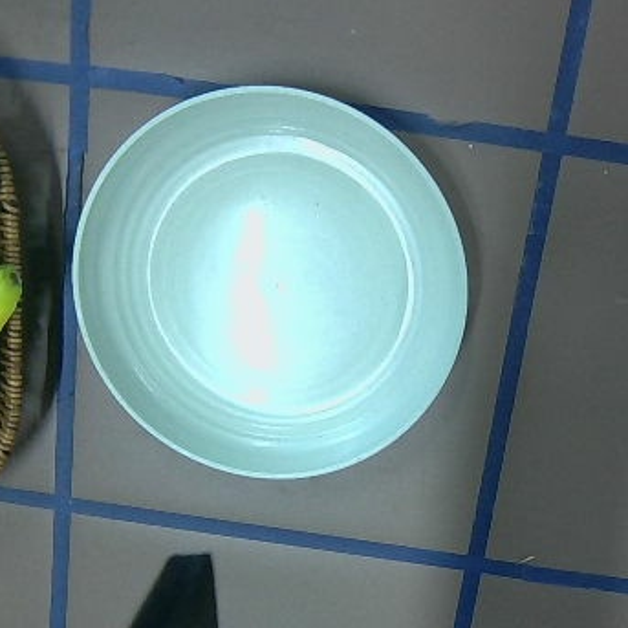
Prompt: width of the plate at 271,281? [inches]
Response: 7.7 inches

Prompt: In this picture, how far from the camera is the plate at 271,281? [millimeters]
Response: 444 millimeters

